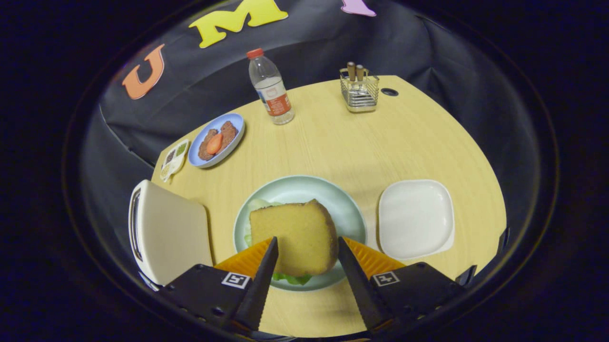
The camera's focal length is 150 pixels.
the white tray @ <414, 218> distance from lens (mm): 187
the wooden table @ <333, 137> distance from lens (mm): 314
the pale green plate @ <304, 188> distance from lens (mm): 248
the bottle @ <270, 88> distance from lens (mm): 259
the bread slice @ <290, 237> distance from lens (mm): 151
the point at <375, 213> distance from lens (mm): 213
